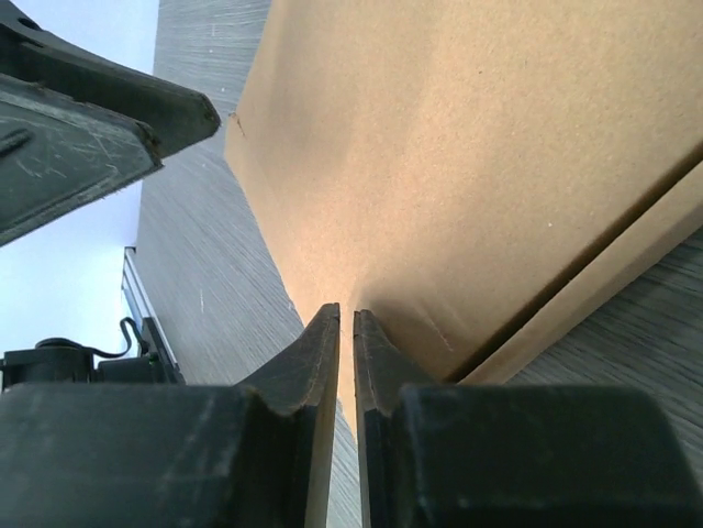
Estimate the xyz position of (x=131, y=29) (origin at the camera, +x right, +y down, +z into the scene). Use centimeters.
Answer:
(-30.6, -32.3, 58.7)

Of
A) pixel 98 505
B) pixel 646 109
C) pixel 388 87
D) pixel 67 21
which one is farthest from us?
pixel 67 21

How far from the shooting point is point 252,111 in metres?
0.233

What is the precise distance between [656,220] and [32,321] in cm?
84.1

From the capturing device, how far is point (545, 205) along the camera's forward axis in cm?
10.0

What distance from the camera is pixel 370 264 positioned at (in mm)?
153

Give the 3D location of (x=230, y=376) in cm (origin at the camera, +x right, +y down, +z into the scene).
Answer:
(-9.8, 9.0, 34.0)

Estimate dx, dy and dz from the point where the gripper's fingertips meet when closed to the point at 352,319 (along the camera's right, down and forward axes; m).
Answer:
(0.002, 0.003, 0.011)

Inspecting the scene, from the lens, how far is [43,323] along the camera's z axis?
696mm

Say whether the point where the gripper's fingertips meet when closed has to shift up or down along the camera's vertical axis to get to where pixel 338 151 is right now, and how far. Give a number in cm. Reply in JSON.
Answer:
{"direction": "up", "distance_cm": 6.2}

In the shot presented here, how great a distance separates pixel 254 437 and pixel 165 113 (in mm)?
147

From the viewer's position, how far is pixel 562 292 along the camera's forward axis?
0.330 feet

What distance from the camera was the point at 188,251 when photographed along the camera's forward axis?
1.426 feet

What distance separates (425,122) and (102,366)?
0.465m

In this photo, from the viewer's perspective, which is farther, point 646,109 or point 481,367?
point 481,367

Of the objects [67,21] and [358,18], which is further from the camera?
[67,21]

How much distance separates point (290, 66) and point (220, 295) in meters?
0.217

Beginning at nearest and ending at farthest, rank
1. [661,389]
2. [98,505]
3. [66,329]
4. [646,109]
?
[98,505] → [646,109] → [661,389] → [66,329]

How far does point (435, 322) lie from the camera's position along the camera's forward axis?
0.128 meters

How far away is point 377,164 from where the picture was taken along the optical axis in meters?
0.151

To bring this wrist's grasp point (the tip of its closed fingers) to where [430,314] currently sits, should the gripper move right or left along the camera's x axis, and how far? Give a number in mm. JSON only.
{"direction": "right", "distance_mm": 26}

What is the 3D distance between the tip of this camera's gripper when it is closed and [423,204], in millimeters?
47

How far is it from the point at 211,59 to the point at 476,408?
43.1cm

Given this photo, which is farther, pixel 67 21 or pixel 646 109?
pixel 67 21

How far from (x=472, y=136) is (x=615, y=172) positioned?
1.57 inches

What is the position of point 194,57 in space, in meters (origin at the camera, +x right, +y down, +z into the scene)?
(-0.160, -0.207, 0.430)

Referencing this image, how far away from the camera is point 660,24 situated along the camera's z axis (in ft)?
0.279
